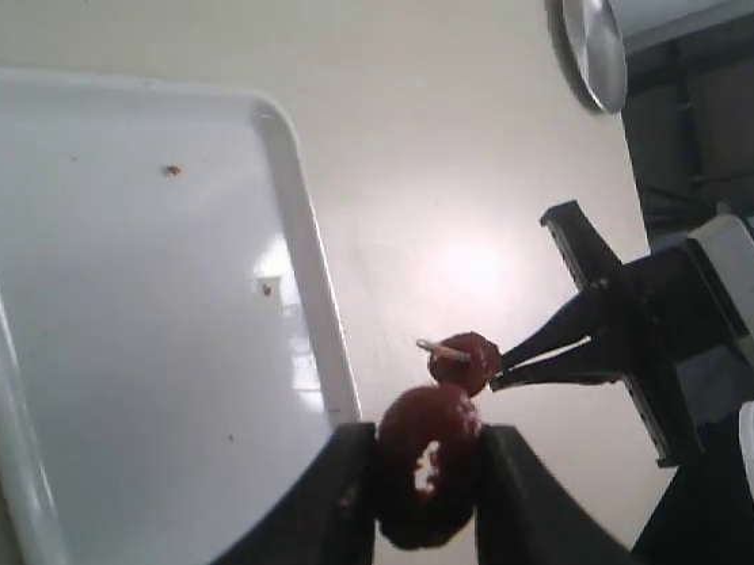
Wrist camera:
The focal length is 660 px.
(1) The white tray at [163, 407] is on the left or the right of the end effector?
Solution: left
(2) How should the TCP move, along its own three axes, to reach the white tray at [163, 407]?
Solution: left: 124 mm / down: 88 mm / forward: 175 mm
